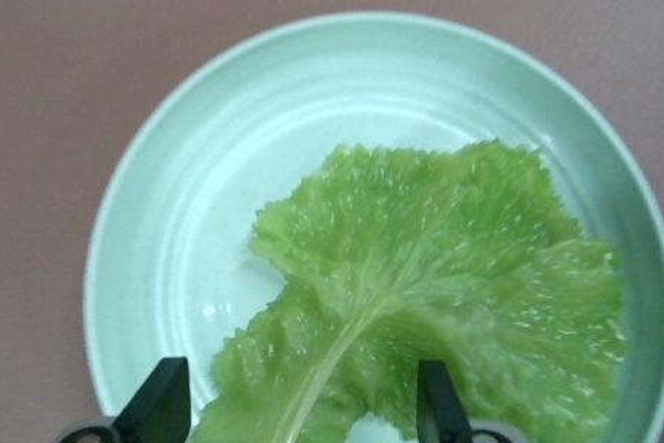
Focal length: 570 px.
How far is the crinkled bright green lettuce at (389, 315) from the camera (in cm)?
19.6
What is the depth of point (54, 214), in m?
0.220
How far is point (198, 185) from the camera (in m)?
0.210
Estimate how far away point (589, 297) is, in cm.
18.9
